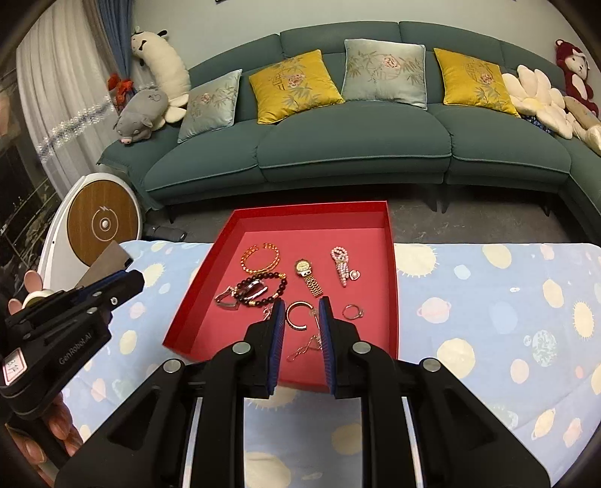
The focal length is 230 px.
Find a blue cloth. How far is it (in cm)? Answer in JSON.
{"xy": [455, 300], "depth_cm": 22.2}
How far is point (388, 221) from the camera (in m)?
0.28
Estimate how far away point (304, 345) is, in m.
0.23
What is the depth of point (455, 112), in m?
0.67
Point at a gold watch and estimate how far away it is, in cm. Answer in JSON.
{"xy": [301, 266], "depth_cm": 29.8}
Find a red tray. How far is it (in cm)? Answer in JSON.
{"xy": [303, 231], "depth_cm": 36.4}
